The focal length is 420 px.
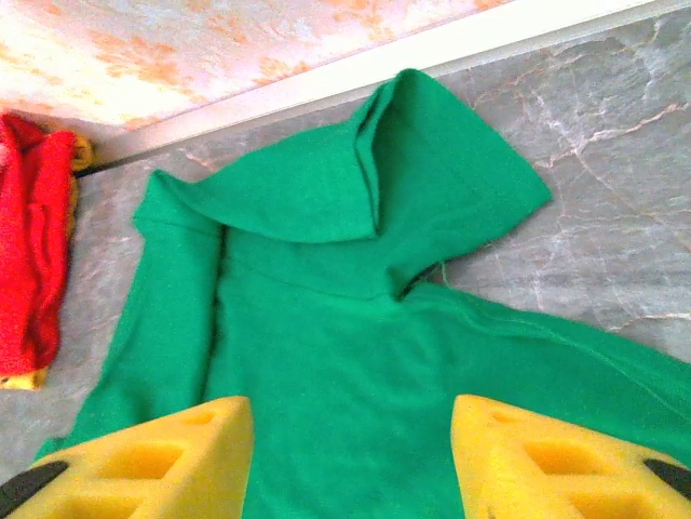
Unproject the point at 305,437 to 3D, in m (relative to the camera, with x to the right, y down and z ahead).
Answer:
(-0.021, 0.084, 0.194)

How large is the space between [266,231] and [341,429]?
0.322 ft

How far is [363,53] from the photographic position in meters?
0.228

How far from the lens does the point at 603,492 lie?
57 millimetres

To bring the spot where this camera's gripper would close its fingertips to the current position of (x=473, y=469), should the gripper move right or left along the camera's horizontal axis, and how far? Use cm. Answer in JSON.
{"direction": "right", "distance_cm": 2.3}

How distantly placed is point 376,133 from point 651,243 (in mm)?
116

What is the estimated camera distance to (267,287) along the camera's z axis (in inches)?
8.62

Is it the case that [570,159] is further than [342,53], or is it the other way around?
[342,53]

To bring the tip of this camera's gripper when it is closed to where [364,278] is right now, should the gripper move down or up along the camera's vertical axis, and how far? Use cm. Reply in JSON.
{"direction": "up", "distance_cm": 2.5}

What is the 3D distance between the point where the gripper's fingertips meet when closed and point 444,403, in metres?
0.084

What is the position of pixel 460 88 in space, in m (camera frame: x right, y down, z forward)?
(0.049, -0.074, 0.185)

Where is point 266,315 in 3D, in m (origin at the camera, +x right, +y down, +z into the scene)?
(-0.043, 0.030, 0.217)

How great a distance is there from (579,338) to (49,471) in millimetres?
148

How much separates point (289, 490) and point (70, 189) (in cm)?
28.6

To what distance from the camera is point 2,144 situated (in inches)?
12.79

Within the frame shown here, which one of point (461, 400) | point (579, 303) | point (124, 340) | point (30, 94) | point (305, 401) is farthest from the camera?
point (30, 94)

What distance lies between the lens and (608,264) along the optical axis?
146 mm

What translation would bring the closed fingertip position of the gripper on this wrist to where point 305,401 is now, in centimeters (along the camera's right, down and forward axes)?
(-2.1, 3.3, 10.4)

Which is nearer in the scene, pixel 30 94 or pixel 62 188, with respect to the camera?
pixel 30 94

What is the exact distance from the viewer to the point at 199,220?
23.1 centimetres

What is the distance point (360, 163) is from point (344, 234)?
0.032 meters

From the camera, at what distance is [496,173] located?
0.168 metres

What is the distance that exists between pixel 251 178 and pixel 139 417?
0.472ft

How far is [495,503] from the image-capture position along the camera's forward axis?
0.068 m

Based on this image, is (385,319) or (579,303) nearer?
(579,303)

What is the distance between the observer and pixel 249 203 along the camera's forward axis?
0.217 meters

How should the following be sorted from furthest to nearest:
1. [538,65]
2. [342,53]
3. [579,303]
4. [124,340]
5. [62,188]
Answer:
[62,188] → [124,340] → [342,53] → [538,65] → [579,303]
